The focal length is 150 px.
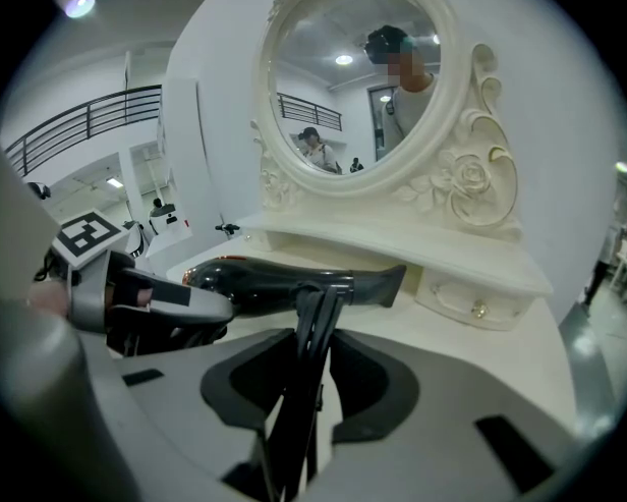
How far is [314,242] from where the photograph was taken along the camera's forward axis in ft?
1.44

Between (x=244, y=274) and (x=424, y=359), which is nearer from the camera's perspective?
(x=424, y=359)

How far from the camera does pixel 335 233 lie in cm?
26.7

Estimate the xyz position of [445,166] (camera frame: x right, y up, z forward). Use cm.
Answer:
(21.4, 13.9, 18.6)

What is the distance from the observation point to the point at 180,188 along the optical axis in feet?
2.61

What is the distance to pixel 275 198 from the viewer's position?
495mm

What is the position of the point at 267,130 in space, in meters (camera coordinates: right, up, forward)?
(-0.140, 0.364, 0.387)

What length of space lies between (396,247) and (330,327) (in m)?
0.15

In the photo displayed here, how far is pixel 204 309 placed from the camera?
0.11 meters

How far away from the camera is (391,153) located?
0.23 m

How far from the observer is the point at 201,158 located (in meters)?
0.84

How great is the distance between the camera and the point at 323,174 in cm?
34.7

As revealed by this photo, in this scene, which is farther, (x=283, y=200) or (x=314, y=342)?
(x=283, y=200)

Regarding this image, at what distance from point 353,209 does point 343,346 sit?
0.30 metres

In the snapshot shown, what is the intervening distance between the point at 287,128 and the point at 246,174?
0.34 metres

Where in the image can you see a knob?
(477, 312)

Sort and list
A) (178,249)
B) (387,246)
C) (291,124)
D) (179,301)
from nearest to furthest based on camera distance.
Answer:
(179,301), (387,246), (291,124), (178,249)

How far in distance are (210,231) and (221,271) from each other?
3.500ft
